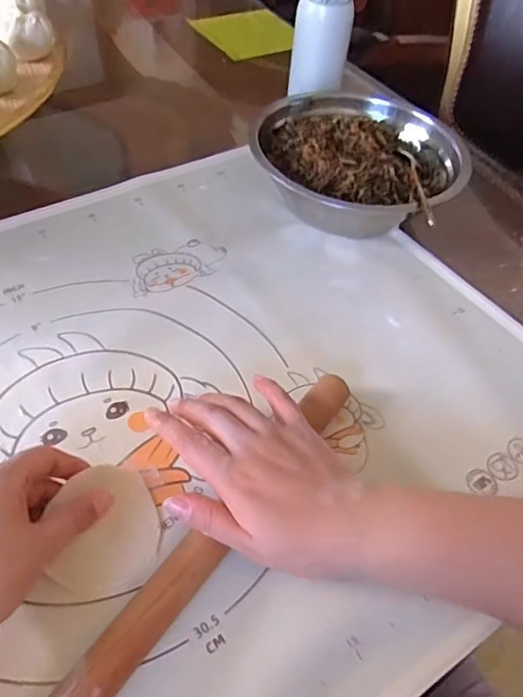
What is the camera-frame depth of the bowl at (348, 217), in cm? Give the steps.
Edge pixels: (254, 158), (471, 158)
True span across the line of sight ≈ 21.7 cm
Apparent span = 471 - 254 = 217 px
Focal length ≈ 540 px
Depth = focal length × true span / apparent span = 540 × 21.7 / 217 = 54.0 cm
